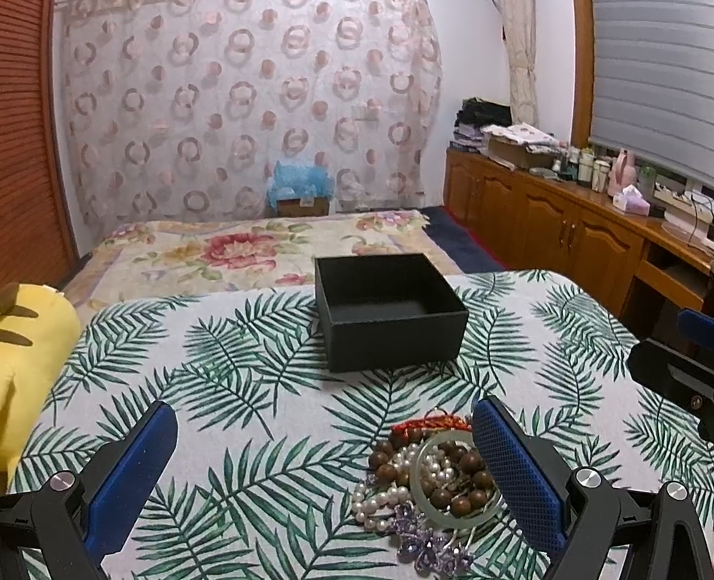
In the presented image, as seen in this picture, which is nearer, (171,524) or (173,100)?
(171,524)

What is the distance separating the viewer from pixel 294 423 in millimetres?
274

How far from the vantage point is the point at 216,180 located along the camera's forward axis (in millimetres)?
1995

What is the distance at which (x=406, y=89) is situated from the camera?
200.7 centimetres

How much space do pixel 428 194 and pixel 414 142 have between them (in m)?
0.38

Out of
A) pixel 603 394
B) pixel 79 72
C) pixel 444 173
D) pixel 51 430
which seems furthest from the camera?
pixel 444 173

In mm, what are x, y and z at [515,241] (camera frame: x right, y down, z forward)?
(828, -252, 1787)

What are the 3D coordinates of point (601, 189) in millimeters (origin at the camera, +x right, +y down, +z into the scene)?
(1204, -488, 1460)

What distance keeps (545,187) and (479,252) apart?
0.61 meters

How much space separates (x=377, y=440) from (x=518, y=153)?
182.9cm

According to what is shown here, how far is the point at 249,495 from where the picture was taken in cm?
21.3

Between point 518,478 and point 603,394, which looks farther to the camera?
point 603,394

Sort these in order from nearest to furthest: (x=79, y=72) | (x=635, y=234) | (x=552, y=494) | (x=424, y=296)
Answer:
1. (x=552, y=494)
2. (x=424, y=296)
3. (x=635, y=234)
4. (x=79, y=72)

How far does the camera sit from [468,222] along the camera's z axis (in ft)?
7.25

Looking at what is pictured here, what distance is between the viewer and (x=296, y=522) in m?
0.20

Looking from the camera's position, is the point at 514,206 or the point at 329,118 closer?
the point at 514,206

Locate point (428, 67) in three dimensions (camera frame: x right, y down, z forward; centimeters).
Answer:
(47.3, -138.6, 197.5)

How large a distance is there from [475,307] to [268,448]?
0.30 metres

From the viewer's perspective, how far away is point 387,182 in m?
2.27

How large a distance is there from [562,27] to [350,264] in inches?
87.49

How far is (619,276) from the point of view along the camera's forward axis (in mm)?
1162

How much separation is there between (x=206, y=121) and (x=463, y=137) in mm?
1582

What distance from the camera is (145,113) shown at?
166.6 cm
